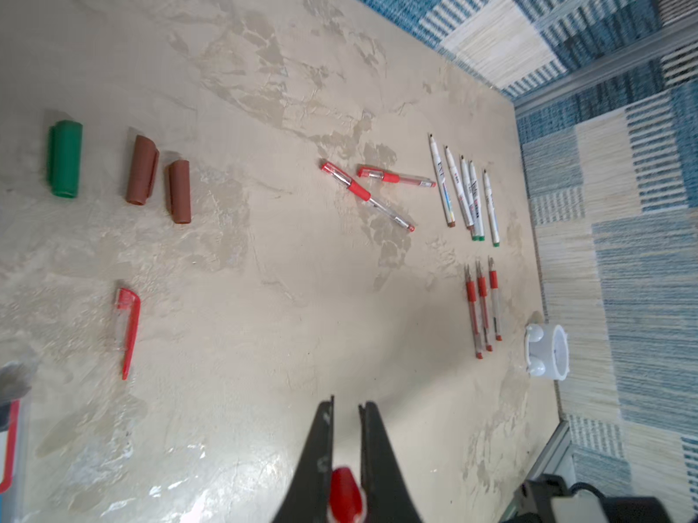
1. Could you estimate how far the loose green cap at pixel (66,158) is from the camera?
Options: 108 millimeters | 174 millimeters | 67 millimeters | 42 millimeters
174 millimeters
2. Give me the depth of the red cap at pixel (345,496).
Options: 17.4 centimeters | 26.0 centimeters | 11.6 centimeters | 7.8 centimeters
7.8 centimeters
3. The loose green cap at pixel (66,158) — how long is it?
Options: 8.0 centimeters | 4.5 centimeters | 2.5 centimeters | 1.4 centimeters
4.5 centimeters
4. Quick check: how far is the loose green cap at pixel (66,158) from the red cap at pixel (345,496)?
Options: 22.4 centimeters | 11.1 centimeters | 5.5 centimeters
22.4 centimeters
